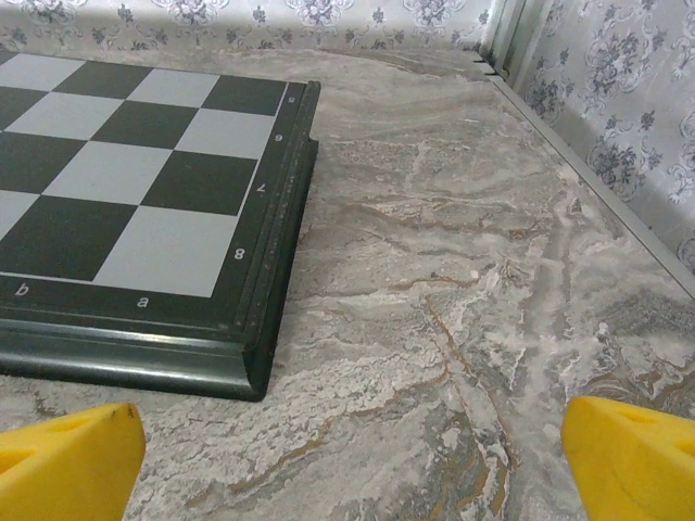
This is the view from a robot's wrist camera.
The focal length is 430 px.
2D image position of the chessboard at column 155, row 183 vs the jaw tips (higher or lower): Higher.
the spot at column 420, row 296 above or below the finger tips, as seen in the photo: Above.
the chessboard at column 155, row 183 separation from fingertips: 137 mm.
